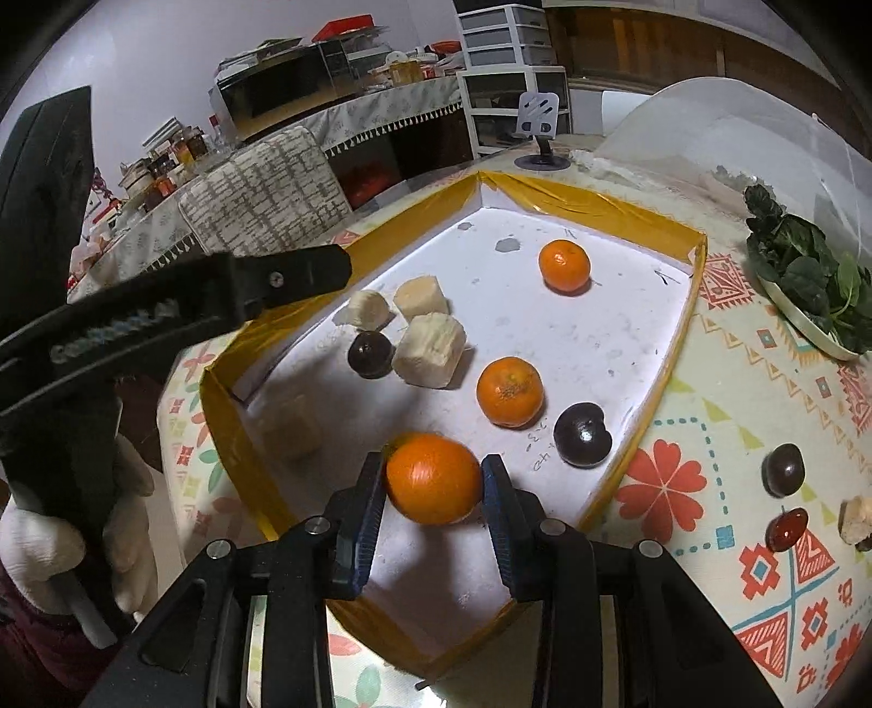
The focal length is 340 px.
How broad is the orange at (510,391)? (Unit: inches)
Maybe 1.3 in.
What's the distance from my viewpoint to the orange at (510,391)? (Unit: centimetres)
Close to 15.0 cm.
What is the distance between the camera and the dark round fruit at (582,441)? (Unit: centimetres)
It's about 13.5 cm away.
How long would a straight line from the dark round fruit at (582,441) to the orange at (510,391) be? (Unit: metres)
It's about 0.040 m.
